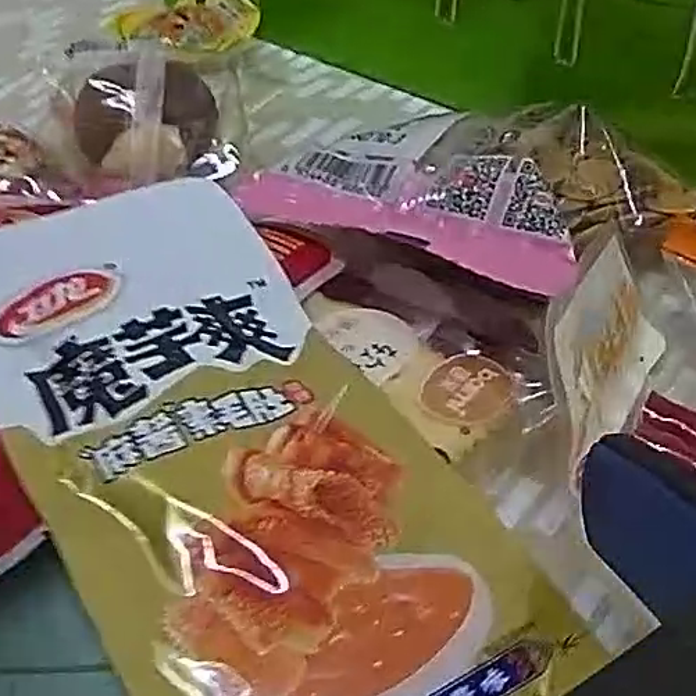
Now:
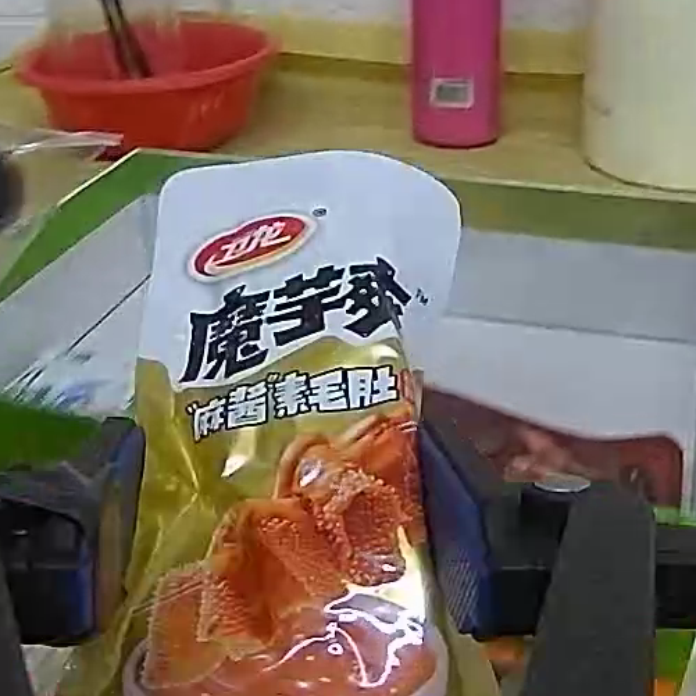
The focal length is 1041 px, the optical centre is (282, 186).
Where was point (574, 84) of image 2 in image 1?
out of view
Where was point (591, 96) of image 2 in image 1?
out of view
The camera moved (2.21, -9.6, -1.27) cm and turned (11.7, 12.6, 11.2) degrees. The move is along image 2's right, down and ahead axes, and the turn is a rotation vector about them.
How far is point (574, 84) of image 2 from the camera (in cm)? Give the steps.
Match in image 1: out of view, so can't triangulate
Depth by eye ≈ 73.2 cm
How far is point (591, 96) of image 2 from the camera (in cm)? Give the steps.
Match in image 1: out of view, so can't triangulate
Depth by eye ≈ 65.6 cm
